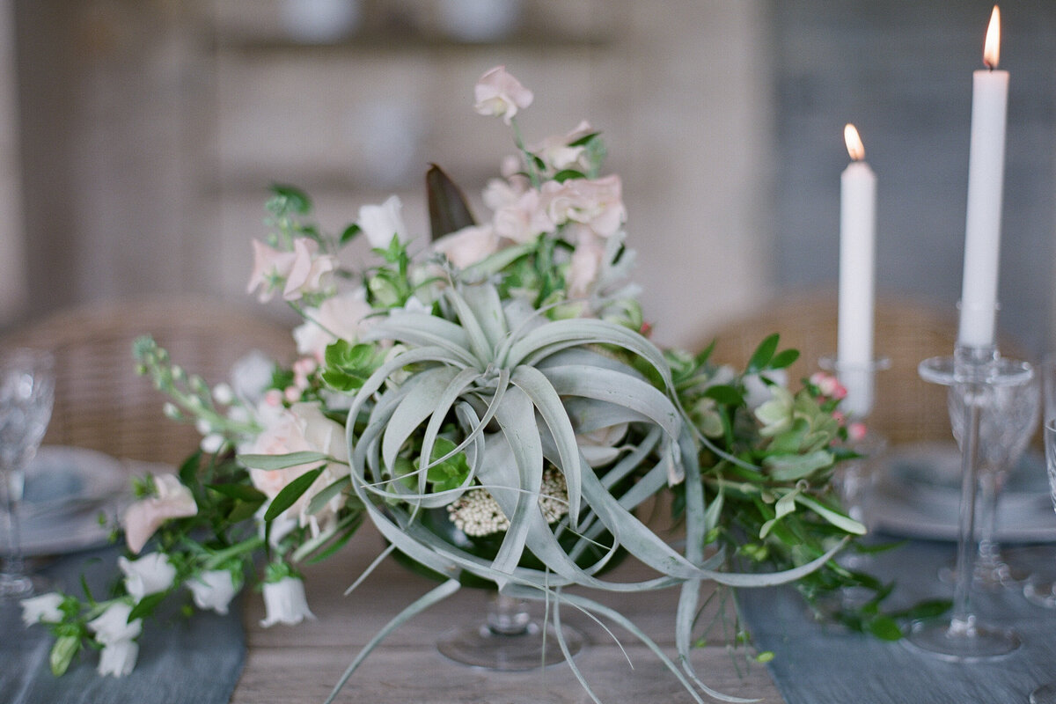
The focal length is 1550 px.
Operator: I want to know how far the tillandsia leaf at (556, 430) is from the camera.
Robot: ~92.2 centimeters.
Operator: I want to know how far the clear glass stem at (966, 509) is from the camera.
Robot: ~105.4 centimeters.
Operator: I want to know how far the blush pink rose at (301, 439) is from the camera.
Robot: ~97.6 centimeters.
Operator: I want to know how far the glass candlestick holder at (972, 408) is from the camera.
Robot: ~103.8 centimeters.
